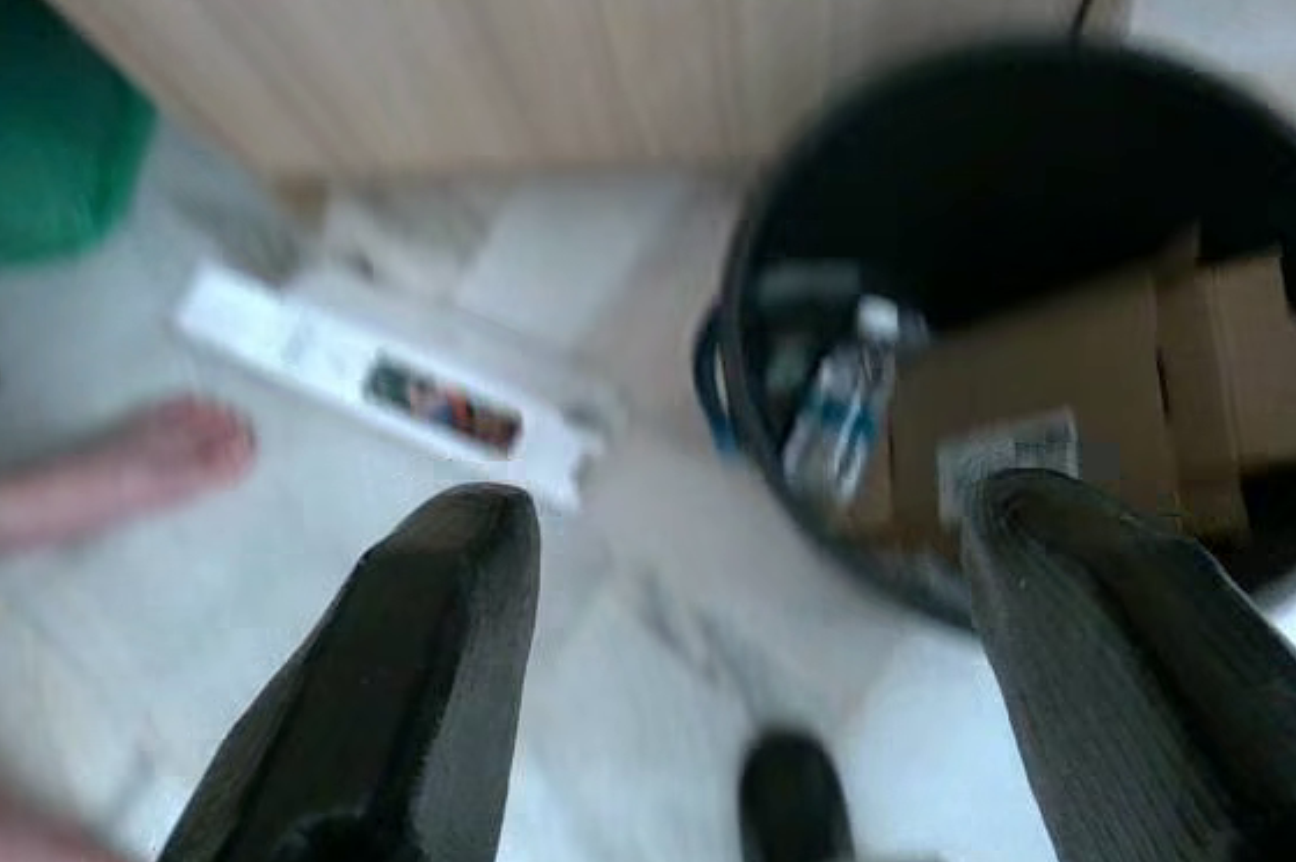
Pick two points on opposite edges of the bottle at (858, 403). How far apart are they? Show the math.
Physical size ≈ 5.3 cm
Endpoints: (812, 384), (885, 415)
Size in pixels = √((885 - 812)² + (415 - 384)²) = 79 px
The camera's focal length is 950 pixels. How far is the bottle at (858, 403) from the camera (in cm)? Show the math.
Depth = focal length · physical size / size in pixels = 950 · 5.3 / 79 = 63.7 cm
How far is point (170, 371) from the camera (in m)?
0.792
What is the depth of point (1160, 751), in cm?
6.3
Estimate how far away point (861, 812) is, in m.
0.626
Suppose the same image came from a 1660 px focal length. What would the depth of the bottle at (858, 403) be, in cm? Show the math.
Depth = focal length · physical size / size in pixels = 1660 · 5.3 / 79 = 111.4 cm
